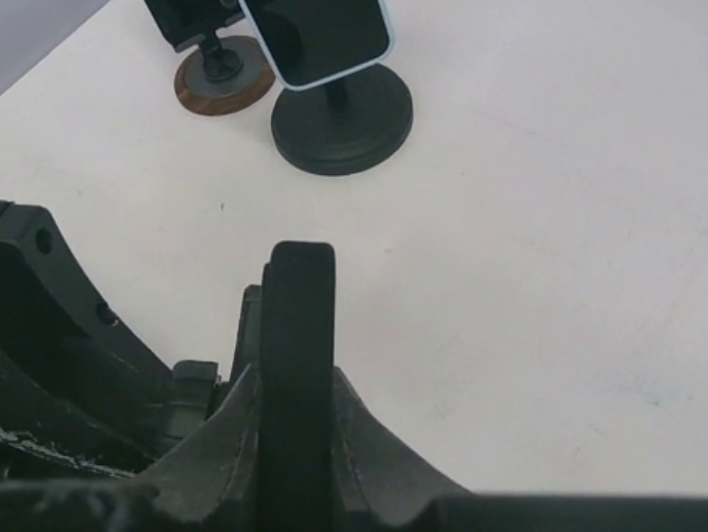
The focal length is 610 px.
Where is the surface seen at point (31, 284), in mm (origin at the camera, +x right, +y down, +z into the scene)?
(-100, 6, 180)

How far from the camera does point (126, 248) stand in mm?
453

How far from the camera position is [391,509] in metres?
0.067

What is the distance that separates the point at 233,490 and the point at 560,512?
0.051 metres

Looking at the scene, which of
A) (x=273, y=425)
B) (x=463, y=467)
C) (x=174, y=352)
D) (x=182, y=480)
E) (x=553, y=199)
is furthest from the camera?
(x=553, y=199)

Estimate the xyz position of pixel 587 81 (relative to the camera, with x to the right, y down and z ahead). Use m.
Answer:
(0.177, -0.140, 0.486)

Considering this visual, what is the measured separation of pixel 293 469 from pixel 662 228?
1.235 ft

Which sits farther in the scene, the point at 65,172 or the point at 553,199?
the point at 65,172

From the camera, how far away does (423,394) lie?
1.204 ft

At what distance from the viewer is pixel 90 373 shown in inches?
7.70

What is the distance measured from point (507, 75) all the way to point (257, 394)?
1.459 ft

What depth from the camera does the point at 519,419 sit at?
0.353m

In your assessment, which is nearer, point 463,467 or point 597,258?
point 463,467

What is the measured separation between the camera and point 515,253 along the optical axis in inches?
16.23

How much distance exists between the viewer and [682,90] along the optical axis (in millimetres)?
470

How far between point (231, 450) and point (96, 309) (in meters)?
0.133

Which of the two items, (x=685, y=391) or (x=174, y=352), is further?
(x=174, y=352)

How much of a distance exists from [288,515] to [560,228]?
1.174ft

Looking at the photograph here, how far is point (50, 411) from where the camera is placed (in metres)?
0.168

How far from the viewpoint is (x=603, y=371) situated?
363mm

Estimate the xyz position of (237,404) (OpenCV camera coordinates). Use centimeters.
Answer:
(-2.2, 2.6, 11.2)

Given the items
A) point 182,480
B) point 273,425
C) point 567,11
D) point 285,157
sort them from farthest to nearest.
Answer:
point 567,11, point 285,157, point 273,425, point 182,480

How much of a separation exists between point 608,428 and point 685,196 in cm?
17.4
